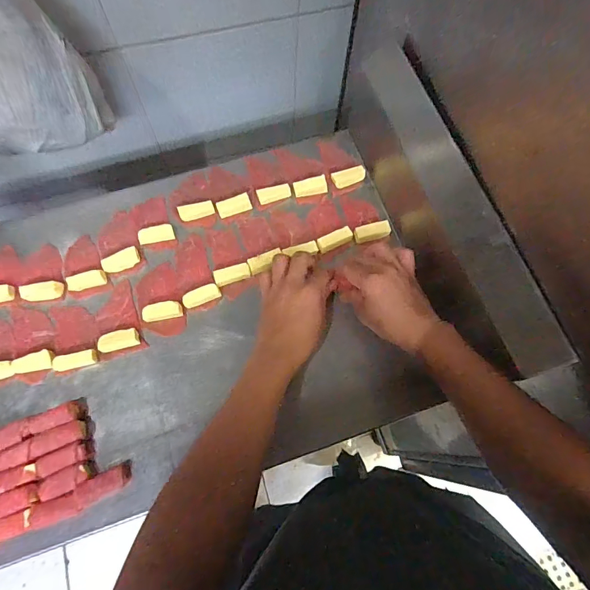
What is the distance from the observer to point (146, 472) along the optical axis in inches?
18.23

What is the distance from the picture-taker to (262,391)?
408 millimetres

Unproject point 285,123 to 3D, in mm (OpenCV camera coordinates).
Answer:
(-21, -380, 890)

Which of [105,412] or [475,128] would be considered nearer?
[475,128]

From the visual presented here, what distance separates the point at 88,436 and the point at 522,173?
543 mm

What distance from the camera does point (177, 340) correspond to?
20.40 inches

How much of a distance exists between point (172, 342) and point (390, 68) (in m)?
0.434

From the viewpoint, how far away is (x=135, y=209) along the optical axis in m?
0.579

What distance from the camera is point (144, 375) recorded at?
498 millimetres

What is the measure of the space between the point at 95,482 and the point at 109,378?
11.7cm

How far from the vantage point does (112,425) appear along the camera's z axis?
0.477 metres

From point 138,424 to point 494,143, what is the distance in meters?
0.497

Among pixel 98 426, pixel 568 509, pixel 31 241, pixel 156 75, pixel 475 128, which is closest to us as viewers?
pixel 568 509

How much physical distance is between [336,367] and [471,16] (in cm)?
40.1

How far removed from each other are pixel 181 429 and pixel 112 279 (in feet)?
0.723

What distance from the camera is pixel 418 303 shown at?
45.2cm

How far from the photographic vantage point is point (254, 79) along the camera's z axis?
0.824 m

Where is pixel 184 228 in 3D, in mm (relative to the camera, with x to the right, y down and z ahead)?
(-156, -94, 567)

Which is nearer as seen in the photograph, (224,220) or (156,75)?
(224,220)

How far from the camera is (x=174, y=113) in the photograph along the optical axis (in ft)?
2.740

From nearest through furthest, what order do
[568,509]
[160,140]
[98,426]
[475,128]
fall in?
[568,509] < [475,128] < [98,426] < [160,140]

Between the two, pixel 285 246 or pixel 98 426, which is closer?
pixel 98 426

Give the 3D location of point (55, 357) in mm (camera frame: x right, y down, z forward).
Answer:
(-299, 78, 501)
